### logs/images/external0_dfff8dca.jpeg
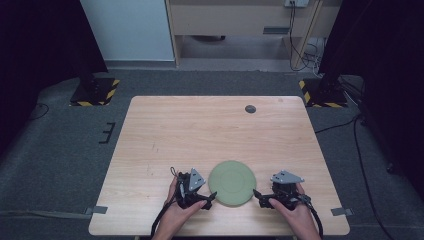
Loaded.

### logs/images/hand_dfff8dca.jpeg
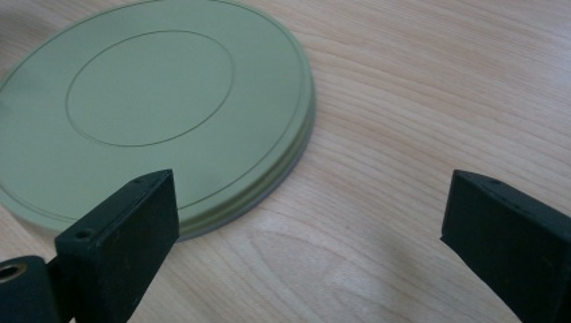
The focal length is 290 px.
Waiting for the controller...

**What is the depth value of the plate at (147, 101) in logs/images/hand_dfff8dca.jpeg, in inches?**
5.7

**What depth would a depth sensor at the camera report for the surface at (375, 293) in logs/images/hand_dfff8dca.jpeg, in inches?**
4.3

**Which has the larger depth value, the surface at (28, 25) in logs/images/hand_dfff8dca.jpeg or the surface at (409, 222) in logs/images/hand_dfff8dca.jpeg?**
surface at (28, 25) in logs/images/hand_dfff8dca.jpeg

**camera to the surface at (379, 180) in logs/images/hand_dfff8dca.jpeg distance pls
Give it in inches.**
5.3

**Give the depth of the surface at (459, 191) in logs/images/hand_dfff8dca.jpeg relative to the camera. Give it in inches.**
3.0

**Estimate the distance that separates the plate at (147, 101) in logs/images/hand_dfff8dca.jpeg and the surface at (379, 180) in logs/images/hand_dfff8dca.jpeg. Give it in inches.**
4.7

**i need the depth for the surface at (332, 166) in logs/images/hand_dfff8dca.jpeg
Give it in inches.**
5.4

